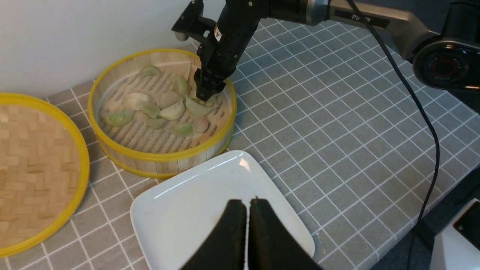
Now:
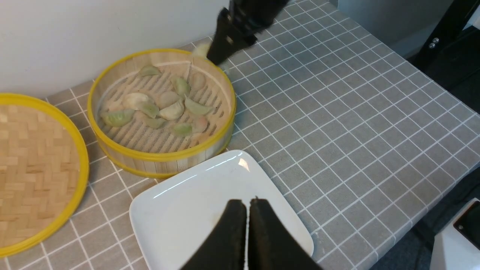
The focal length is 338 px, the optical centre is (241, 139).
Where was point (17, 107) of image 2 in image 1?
[18, 107]
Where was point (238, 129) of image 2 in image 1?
[239, 130]
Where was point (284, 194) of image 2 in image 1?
[285, 194]
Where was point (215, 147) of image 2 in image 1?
[216, 147]
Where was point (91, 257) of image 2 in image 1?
[92, 258]
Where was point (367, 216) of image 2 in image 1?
[368, 216]
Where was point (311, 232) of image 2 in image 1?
[312, 233]
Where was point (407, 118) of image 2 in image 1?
[408, 118]
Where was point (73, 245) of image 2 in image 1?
[74, 245]
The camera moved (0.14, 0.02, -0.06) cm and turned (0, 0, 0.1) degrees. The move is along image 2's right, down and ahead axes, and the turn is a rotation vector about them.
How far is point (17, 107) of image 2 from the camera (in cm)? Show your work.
In image 1: (18, 107)
Lens distortion: small
Without the rotation = (18, 107) rotated by (0, 0, -0.1) degrees = (18, 107)
Parallax in x = 18 - 17 = 1 px, too small to triangulate
Depth ≈ 55.2 cm
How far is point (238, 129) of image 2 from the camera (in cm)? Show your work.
In image 1: (239, 130)
Lens distortion: small
Without the rotation = (239, 130) rotated by (0, 0, -0.1) degrees = (239, 130)
Parallax in x = 239 - 238 = 1 px, too small to triangulate
Depth ≈ 67.5 cm
